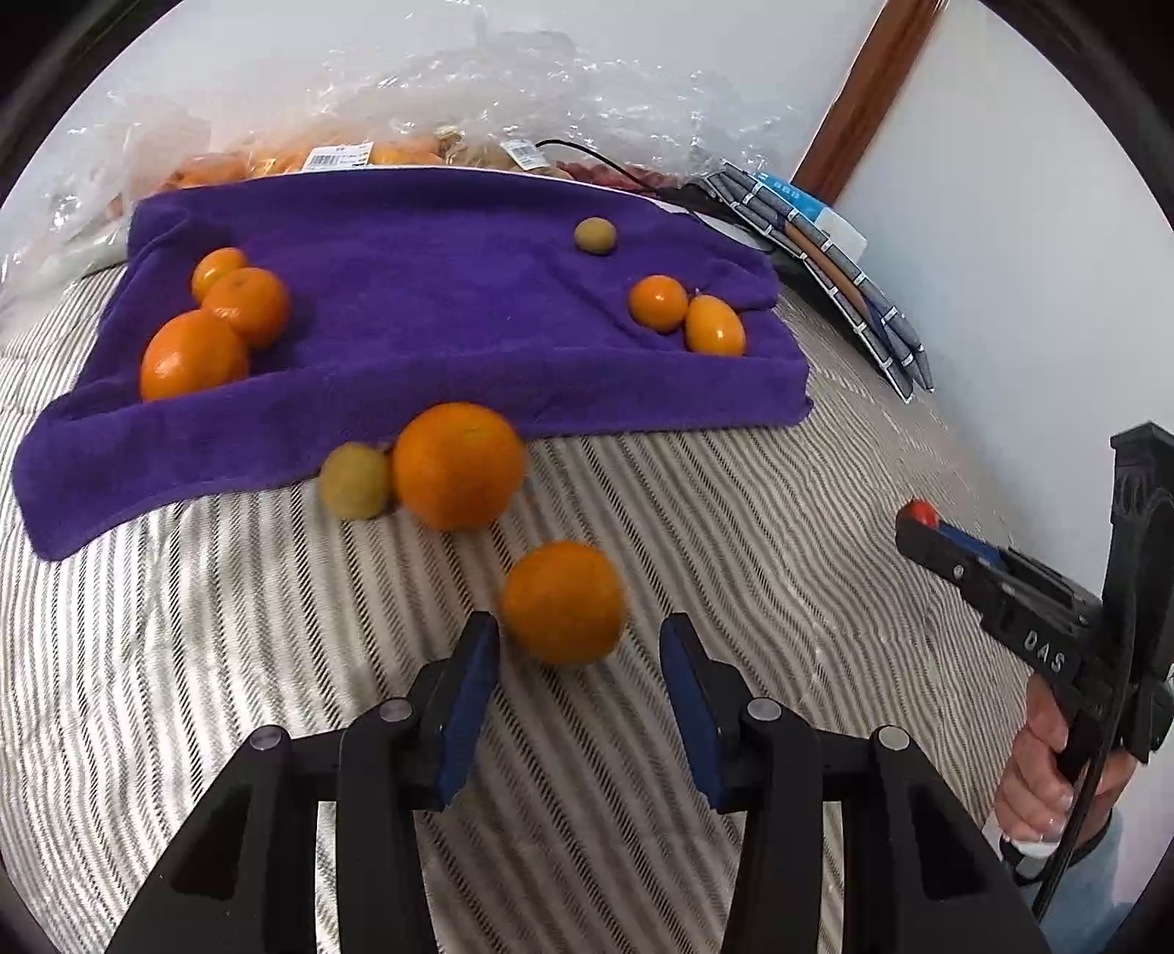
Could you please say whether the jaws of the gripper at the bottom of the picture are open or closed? They are open
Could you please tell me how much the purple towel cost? I'm sorry, but I can't tell the towel's price from this photo.
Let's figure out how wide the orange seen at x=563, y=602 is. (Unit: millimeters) 33
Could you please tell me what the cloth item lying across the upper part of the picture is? A purple towel
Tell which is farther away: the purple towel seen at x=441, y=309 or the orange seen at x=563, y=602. purple towel
